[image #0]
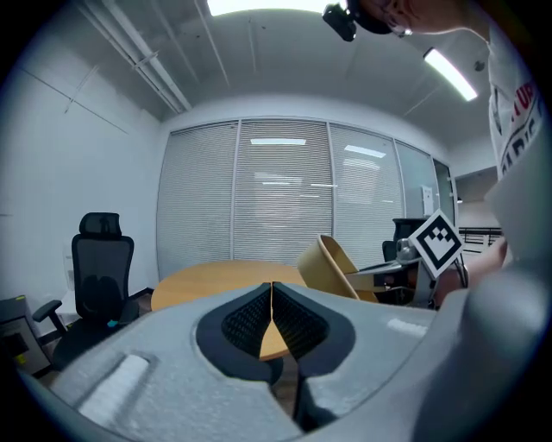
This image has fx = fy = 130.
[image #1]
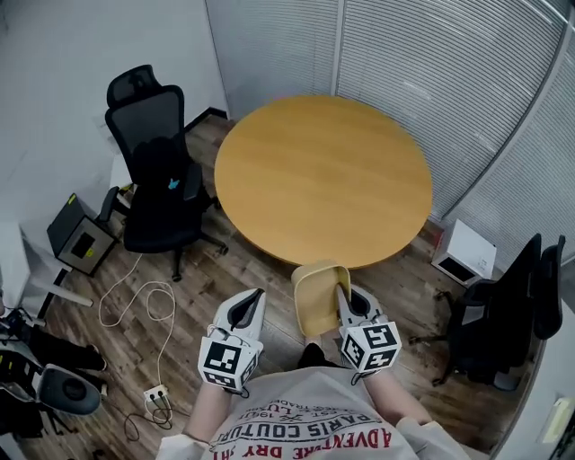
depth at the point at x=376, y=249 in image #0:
1.33 meters
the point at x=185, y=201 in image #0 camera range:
1.38 meters
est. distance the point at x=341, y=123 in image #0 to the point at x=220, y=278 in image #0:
2.12 meters
